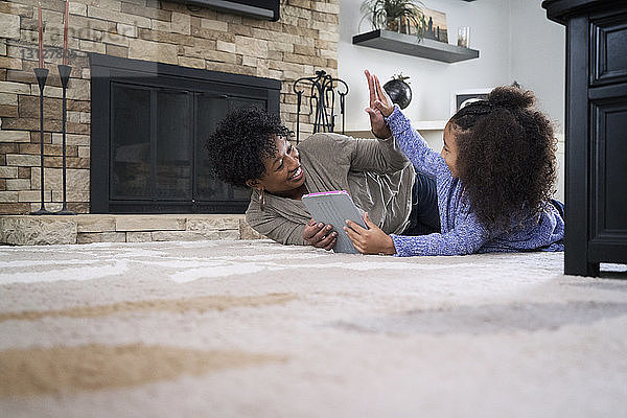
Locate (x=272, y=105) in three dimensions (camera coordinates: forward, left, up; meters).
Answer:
(3.67, 0.25, 0.62)

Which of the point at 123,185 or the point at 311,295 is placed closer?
the point at 311,295

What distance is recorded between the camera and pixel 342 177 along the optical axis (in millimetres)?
2234

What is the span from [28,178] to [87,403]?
2.75 meters

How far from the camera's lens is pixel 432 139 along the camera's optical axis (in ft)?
14.1

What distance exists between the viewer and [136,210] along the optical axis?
10.4ft

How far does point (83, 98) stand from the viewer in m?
3.07

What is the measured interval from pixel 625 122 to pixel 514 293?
1.53ft

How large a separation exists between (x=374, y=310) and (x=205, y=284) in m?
0.39

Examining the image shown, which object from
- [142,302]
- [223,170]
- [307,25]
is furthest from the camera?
[307,25]

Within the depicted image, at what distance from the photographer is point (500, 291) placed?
3.55 feet

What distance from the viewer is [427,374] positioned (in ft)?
1.91

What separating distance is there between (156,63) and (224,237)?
3.36 feet

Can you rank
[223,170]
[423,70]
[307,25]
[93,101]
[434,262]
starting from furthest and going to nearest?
[423,70] > [307,25] > [93,101] > [223,170] > [434,262]

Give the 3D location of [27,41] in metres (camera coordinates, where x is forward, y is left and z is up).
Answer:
(2.93, 1.36, 0.80)

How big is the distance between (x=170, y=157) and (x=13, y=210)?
808 millimetres

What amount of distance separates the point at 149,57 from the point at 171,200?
0.76 m

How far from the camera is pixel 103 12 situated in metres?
3.14

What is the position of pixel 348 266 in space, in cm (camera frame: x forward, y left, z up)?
(148, -8, -14)

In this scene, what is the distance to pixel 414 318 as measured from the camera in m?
0.83

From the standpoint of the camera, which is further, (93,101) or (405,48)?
(405,48)

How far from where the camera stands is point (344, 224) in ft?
6.27

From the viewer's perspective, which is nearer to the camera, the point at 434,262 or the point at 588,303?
the point at 588,303
